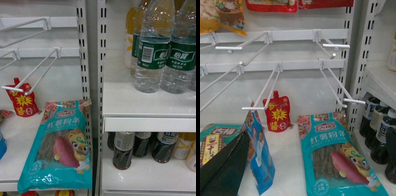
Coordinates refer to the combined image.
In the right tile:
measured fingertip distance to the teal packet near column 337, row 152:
44 centimeters
